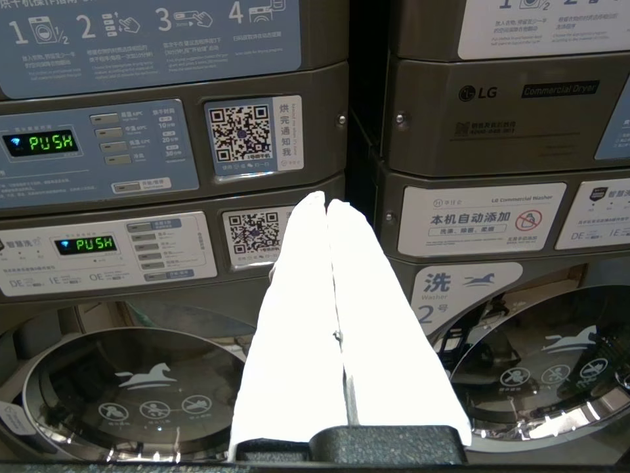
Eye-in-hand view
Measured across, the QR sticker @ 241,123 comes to 2.4 inches.
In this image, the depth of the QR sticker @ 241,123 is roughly 17.8 inches.
